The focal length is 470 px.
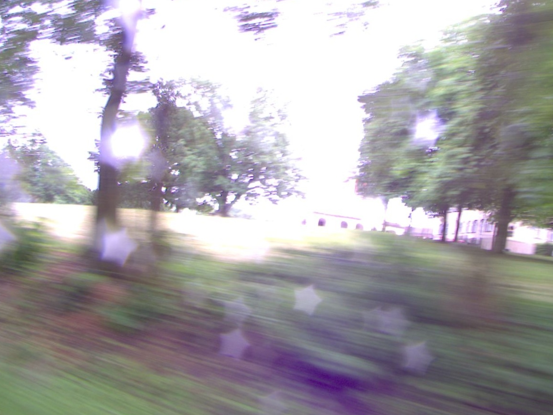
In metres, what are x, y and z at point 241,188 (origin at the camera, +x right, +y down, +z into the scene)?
(-5.04, -2.67, 71.29)

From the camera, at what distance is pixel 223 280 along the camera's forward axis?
6.58 m

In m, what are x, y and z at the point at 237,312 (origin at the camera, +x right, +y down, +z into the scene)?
(-0.44, 1.17, 5.40)

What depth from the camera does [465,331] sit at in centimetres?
435

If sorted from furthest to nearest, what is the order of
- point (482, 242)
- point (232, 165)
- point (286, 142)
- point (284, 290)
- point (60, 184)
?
point (286, 142) > point (232, 165) > point (60, 184) > point (284, 290) > point (482, 242)

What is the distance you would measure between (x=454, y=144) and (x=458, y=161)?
62.9ft

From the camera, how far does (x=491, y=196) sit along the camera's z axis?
14.9 feet

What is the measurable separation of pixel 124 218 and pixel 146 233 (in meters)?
0.50

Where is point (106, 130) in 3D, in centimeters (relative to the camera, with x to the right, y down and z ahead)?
(-215, -93, 634)

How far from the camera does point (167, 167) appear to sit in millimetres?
6355

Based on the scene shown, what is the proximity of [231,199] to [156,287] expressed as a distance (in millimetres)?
66318

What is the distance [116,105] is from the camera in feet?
23.2

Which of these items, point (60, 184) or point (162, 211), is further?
point (60, 184)

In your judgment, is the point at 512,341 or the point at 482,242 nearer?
the point at 512,341

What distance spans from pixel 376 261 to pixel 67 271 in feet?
15.8

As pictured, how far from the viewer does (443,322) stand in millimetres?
4468

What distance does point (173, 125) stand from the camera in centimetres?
645

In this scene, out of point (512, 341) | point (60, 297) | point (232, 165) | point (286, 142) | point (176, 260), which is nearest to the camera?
point (512, 341)

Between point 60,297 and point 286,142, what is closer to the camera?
point 60,297

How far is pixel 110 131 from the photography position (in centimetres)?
740

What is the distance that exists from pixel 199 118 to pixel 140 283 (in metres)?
2.33

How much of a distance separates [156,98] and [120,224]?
6.37 ft

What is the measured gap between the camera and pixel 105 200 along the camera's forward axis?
7.15 meters
